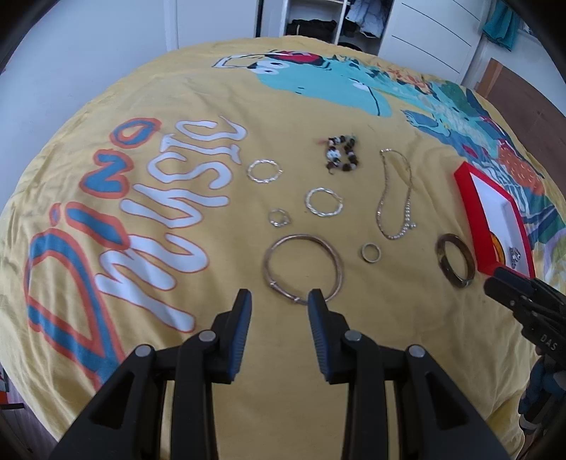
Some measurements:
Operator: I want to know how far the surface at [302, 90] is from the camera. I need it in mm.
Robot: 369 mm from the camera.
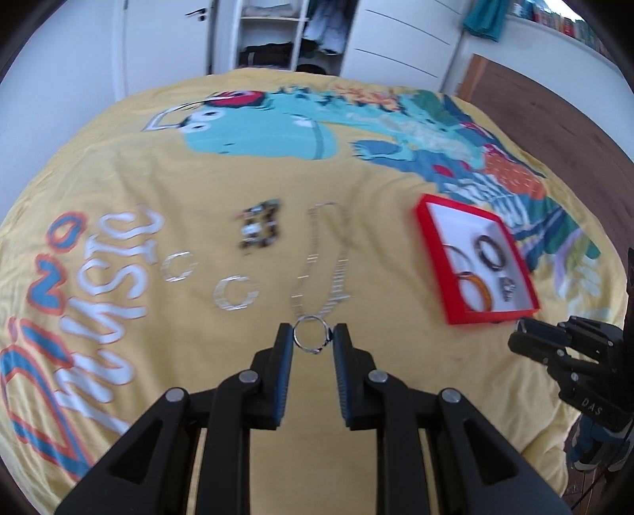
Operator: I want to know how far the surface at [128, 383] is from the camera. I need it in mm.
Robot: 153 mm from the camera.
